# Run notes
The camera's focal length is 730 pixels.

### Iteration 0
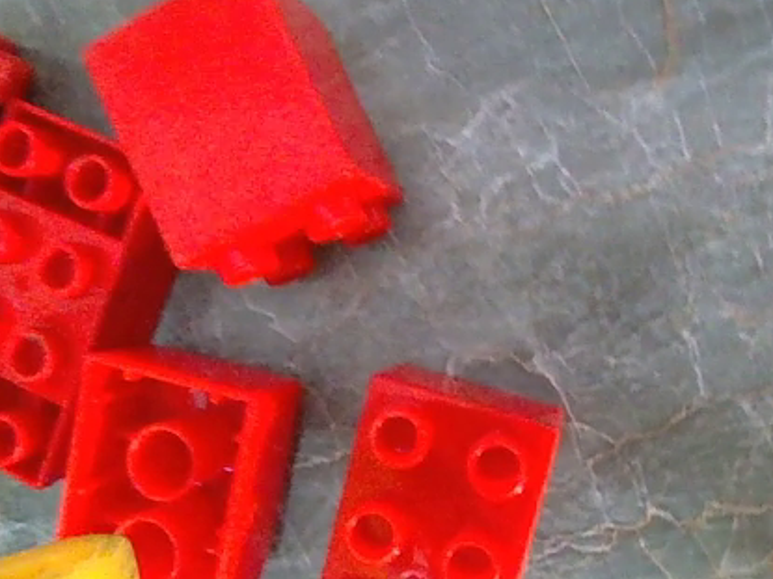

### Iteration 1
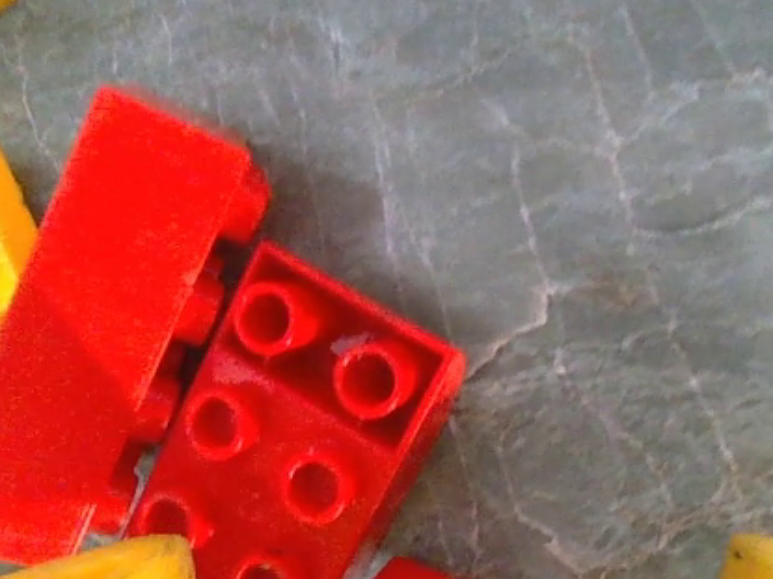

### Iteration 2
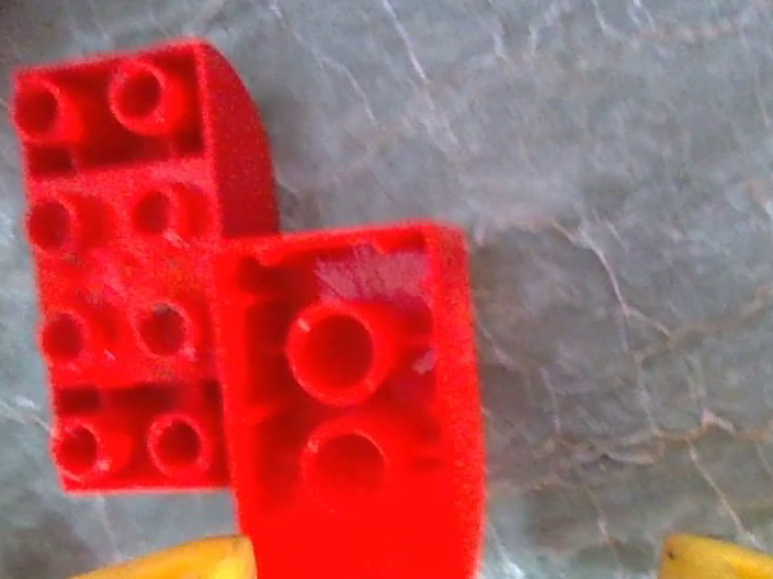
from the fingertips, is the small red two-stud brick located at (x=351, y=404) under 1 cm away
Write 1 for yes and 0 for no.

0

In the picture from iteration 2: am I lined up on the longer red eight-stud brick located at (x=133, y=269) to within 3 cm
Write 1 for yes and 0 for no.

0

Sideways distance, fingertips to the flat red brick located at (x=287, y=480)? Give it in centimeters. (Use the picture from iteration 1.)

Should be 2.2 cm to the left.

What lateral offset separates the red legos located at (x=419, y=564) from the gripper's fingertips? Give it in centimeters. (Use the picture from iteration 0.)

0.6 cm to the left, approximately.

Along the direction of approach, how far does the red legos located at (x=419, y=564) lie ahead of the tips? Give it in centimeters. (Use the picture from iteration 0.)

About 1.7 cm, forward only.

